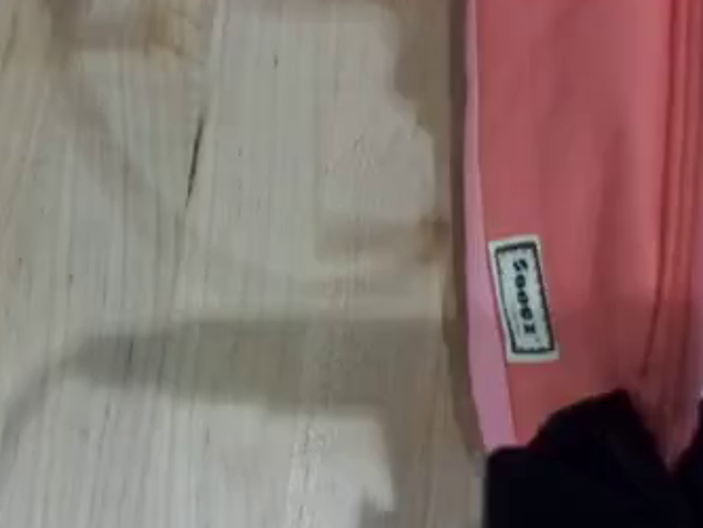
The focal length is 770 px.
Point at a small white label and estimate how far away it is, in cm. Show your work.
Position in the image: (514, 254)
Opposite edges: (513, 240), (533, 361)
Size in the image = √((533 − 513)² + (361 − 240)²) = 123 px
Actual size ≈ 3.4 cm
Depth = focal length × actual size ÷ size in the image = 770 × 3.4 ÷ 123 = 21.3 cm
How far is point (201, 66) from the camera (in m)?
0.27
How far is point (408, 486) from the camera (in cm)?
26.6
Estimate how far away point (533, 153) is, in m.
0.21
